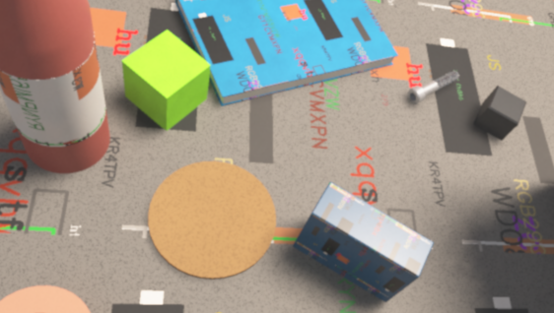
The coaster at x=212, y=219 has a depth from the camera of sixteen inches.
The camera sees the cube at x=500, y=113 at a depth of nineteen inches.
The block at x=166, y=79 sits seventeen inches from the camera.
Looking through the camera, the book at x=283, y=32 is about twenty inches away.
In camera coordinates, pixel x=241, y=249 has a depth of sixteen inches.
The vector from the coaster at x=212, y=219 to the book at x=283, y=32 has a length of eight inches.
